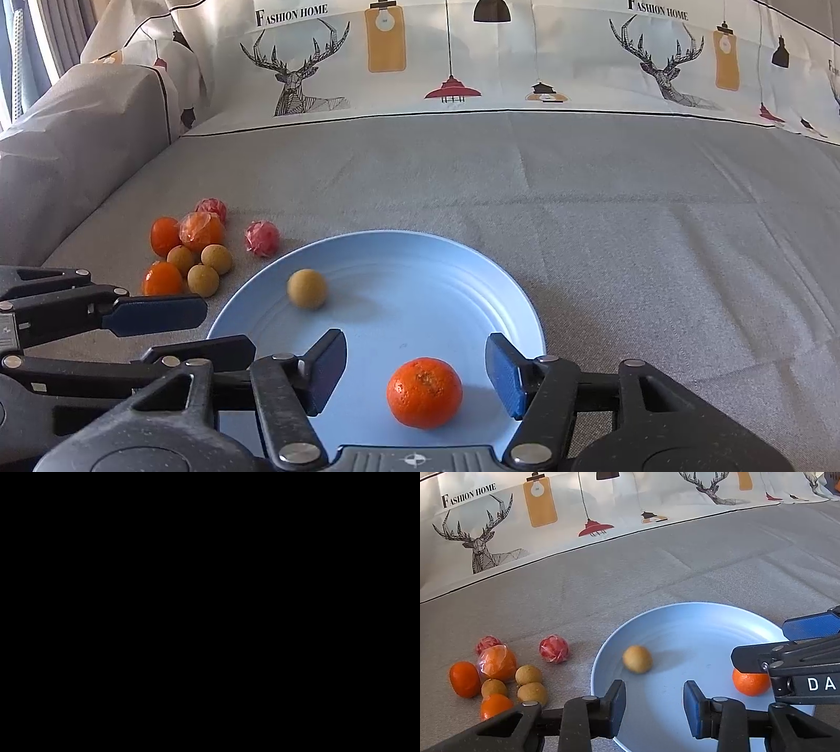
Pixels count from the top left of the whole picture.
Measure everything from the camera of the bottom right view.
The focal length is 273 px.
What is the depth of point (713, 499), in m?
0.697
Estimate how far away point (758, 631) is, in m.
0.278
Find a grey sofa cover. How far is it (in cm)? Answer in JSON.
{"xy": [700, 560], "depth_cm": 43.9}
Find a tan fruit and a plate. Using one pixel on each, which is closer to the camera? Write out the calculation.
Tan fruit: pixel (638, 659), depth ≈ 25.0 cm
Plate: pixel (700, 618), depth ≈ 30.1 cm
Compare the depths: 25.0 < 30.1
Closer to the camera: tan fruit
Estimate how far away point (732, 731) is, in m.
0.077
